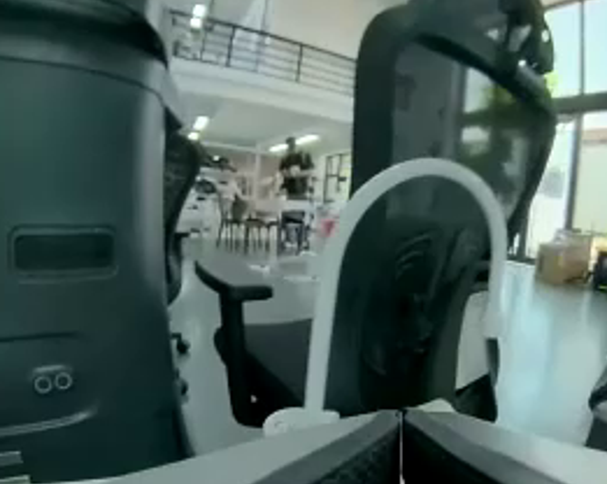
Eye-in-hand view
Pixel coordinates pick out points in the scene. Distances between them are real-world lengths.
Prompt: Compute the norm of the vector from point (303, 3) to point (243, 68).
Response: about 1.445 meters

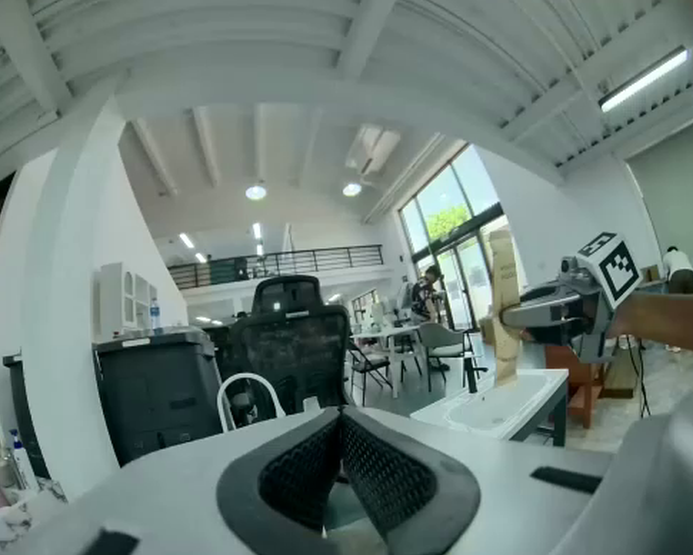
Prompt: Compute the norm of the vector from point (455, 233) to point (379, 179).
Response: about 2.701 meters

